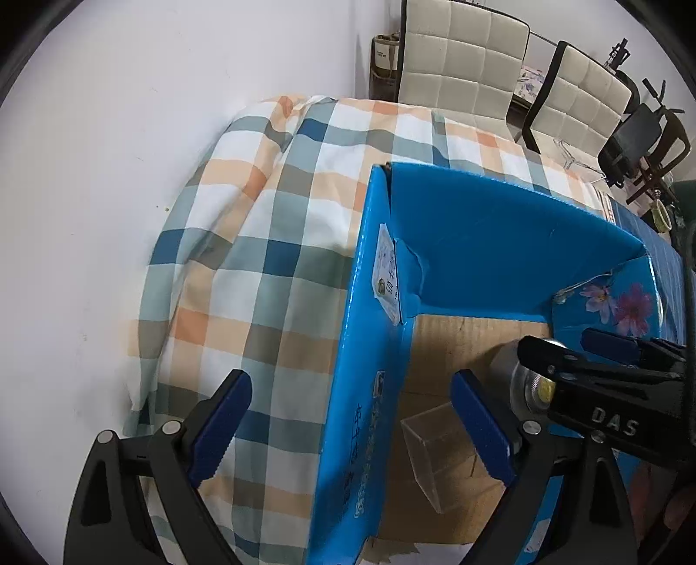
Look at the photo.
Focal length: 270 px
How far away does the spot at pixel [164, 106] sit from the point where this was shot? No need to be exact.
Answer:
125 mm
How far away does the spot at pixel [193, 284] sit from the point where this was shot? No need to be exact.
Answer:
191 mm
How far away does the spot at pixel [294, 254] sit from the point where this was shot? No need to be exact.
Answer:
209 mm
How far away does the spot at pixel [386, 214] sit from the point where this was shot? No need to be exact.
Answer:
135 mm
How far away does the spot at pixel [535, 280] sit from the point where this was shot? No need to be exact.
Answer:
173 mm
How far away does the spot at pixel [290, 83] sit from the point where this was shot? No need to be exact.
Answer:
298 mm
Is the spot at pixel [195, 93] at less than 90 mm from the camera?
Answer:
no
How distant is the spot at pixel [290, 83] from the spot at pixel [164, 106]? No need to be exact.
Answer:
251 mm
